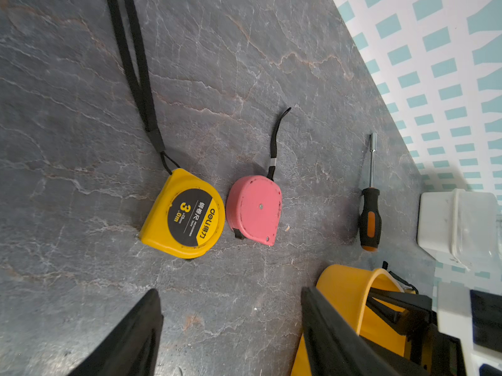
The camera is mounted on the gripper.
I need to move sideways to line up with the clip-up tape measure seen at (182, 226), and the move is 33 millimeters left.
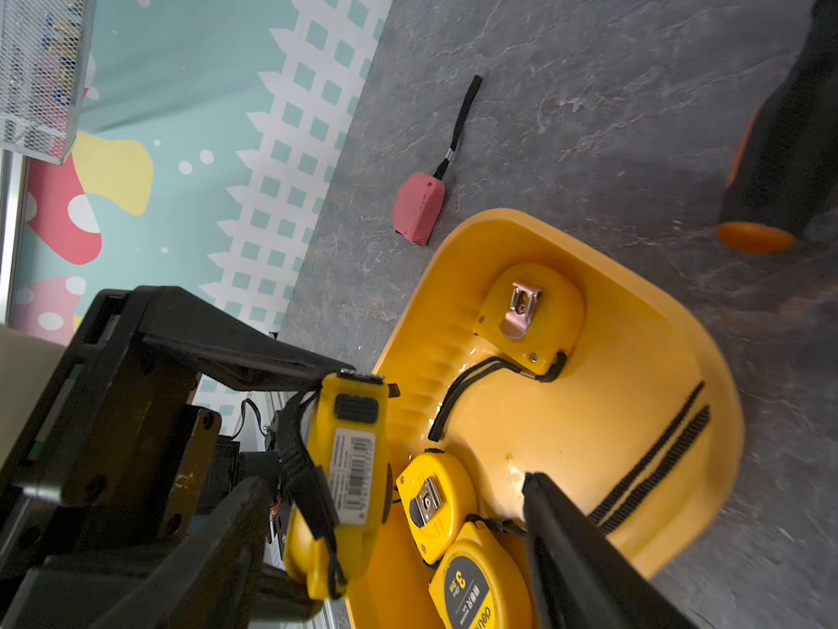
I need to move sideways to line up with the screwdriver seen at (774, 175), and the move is 138 millimeters right.
